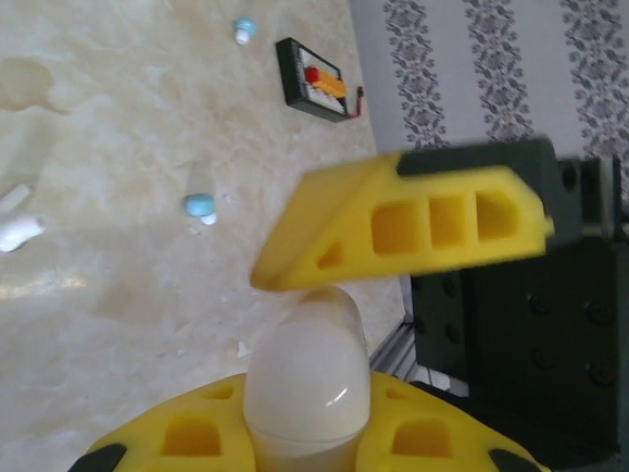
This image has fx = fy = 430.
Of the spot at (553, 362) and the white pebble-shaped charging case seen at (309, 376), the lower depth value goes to the white pebble-shaped charging case seen at (309, 376).
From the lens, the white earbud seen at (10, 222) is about 17.5 cm away.
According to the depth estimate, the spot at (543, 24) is 68.3 cm from the camera.
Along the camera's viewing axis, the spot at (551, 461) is 10.4 cm out.
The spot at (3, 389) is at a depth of 17.2 cm.
